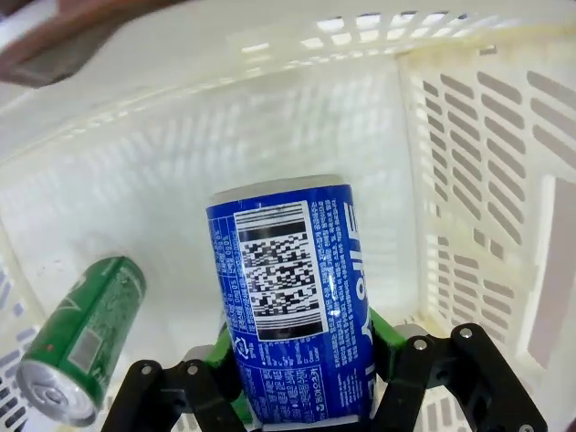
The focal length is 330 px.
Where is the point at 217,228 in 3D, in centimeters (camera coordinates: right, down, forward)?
(-2.2, 0.4, 10.3)

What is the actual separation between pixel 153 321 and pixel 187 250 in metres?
0.08

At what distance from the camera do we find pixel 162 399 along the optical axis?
3.78 inches

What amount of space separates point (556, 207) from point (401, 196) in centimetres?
14.6

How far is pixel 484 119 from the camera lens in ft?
0.48

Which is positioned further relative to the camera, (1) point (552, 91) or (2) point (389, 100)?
(2) point (389, 100)

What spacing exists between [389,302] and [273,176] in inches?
6.08

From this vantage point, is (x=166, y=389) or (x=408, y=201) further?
(x=408, y=201)

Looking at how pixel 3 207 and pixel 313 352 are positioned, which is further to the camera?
pixel 3 207

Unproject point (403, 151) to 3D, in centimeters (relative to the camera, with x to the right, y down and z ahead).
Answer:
(8.8, -5.0, 24.0)

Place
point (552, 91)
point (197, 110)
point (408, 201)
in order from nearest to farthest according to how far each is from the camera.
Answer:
1. point (552, 91)
2. point (197, 110)
3. point (408, 201)

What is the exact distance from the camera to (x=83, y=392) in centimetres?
12.6

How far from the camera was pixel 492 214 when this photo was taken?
0.16 m

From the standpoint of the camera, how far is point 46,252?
0.772ft

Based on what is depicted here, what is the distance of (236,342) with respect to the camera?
0.350 ft

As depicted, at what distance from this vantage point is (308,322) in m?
0.10

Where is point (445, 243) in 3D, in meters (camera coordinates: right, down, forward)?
(0.116, 0.020, 0.225)

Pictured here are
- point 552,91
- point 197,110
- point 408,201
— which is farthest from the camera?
point 408,201

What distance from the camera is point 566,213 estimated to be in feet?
0.34

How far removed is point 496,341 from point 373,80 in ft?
0.65

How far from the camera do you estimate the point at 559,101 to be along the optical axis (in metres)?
0.09

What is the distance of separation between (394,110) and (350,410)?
0.664 feet

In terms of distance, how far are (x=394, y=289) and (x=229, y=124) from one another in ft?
0.64
